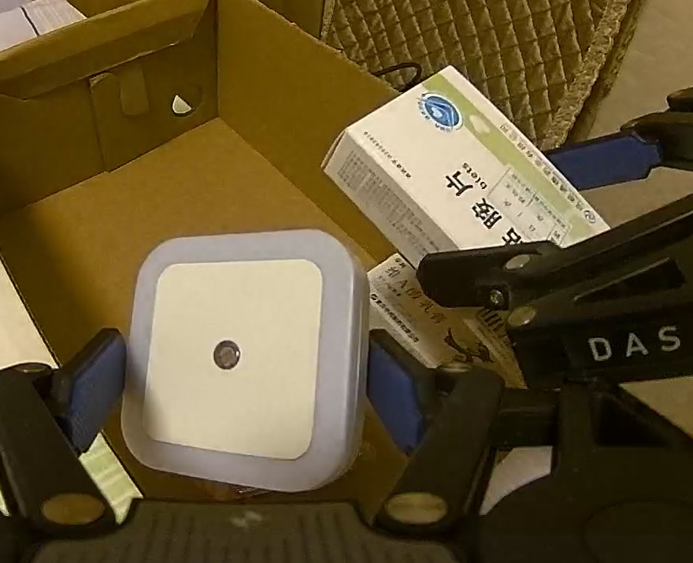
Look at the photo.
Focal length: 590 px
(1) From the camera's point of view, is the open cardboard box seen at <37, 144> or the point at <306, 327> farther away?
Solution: Ranking the point at <306, 327> and the open cardboard box seen at <37, 144> by depth, the farther comes out as the open cardboard box seen at <37, 144>.
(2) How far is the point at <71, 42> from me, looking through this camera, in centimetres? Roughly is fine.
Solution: The point at <71, 42> sits 31 cm from the camera.
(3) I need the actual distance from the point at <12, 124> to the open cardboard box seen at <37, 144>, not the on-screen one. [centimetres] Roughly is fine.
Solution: The real-world distance between the point at <12, 124> and the open cardboard box seen at <37, 144> is approximately 3 cm.
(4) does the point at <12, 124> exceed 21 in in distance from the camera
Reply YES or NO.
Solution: NO
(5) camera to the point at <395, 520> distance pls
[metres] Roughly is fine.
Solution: Along the camera's viewing axis, the point at <395, 520> is 0.07 m out.
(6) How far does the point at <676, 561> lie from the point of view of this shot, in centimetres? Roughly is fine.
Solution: The distance between the lens and the point at <676, 561> is 5 cm.
